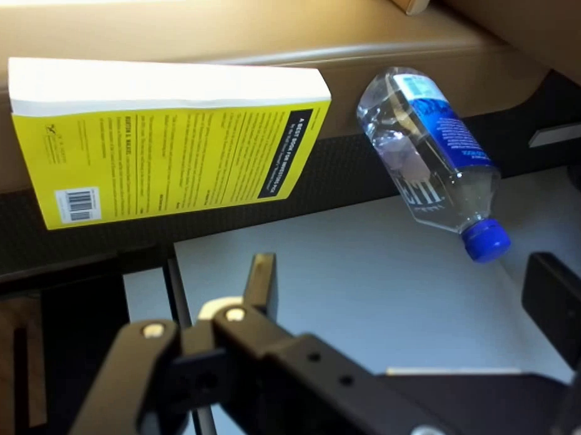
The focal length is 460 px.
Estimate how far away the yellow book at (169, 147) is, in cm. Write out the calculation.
Actual size ≈ 20.5 cm
Edges: (19, 142), (309, 153)
Size in the image = sqrt((309 - 19)^2 + (153 - 142)^2) = 290 px
Depth = focal length * actual size / size in the image = 460 * 20.5 / 290 = 32.5 cm
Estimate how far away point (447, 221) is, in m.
0.33
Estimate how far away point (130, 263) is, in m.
1.59
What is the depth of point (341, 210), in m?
1.74
